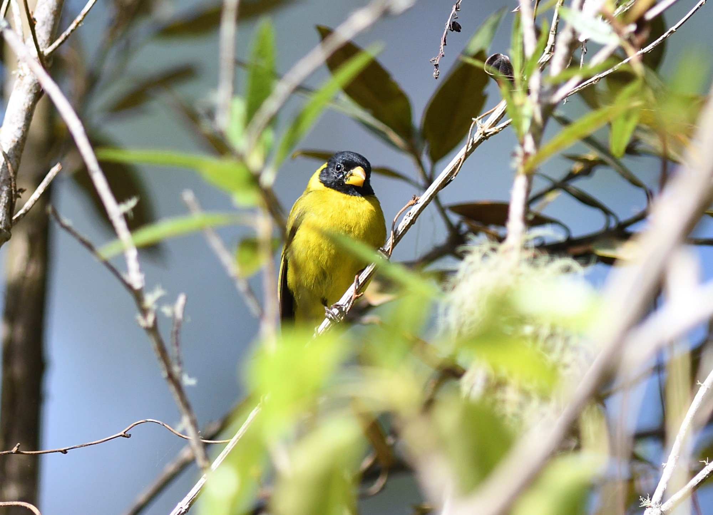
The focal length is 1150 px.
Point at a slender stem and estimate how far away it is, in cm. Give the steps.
Location: (225, 258)
Opposite edges: (184, 191), (261, 318)
Size in pixels = sqrt((261 - 184)**2 + (318 - 191)**2) = 149 px
Actual size ~ 6.5 cm
Depth = focal length * actual size / size in pixels = 1150 * 6.5 / 149 = 50.2 cm
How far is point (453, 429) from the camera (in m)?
0.44
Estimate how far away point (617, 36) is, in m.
0.57
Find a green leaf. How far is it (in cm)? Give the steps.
Location: (199, 163)
Opposite edges: (97, 149), (257, 186)
Size in pixels = sqrt((257 - 97)**2 + (186 - 149)**2) = 164 px
Actual size ~ 6.8 cm
Depth = focal length * actual size / size in pixels = 1150 * 6.8 / 164 = 47.7 cm
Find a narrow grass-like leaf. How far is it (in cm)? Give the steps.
Location: (172, 230)
Opposite edges: (99, 250), (244, 217)
Size in pixels = sqrt((244 - 99)**2 + (250 - 217)**2) = 149 px
Actual size ~ 6.4 cm
Depth = focal length * actual size / size in pixels = 1150 * 6.4 / 149 = 49.4 cm
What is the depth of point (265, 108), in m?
0.50
